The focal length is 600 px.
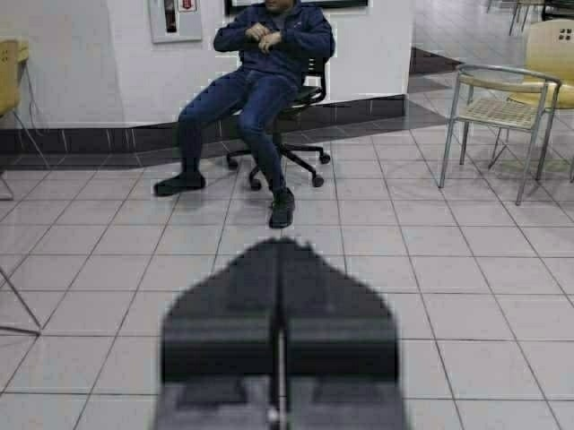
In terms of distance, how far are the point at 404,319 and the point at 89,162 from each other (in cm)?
202.9

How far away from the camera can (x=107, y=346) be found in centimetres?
194.6

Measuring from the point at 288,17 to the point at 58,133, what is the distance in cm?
144.0

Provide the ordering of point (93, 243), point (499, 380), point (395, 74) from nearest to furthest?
point (499, 380) → point (93, 243) → point (395, 74)

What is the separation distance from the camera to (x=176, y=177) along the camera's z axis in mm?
2898

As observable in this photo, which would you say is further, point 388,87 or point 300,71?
point 388,87

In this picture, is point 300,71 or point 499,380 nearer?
point 499,380

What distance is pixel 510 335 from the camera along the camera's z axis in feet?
6.402

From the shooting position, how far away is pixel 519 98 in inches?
118.39

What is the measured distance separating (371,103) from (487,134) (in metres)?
0.726

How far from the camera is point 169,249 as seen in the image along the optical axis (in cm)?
246.1

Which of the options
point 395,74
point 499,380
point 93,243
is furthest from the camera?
point 395,74

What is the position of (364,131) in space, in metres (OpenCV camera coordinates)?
(0.473, -0.609, 3.618)

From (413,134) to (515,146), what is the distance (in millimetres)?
579

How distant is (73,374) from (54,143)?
184.1 centimetres

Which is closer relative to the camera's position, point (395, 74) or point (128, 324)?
point (128, 324)

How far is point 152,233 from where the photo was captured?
2.580 meters

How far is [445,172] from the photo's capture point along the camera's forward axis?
2882 millimetres

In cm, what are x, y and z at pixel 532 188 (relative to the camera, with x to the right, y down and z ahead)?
(120.5, -20.9, 291.3)

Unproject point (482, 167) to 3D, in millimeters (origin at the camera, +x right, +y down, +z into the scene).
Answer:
(1038, -340, 3142)

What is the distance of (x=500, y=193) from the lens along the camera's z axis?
2873mm

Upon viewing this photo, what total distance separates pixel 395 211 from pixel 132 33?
1.614 m

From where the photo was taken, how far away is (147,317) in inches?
81.69
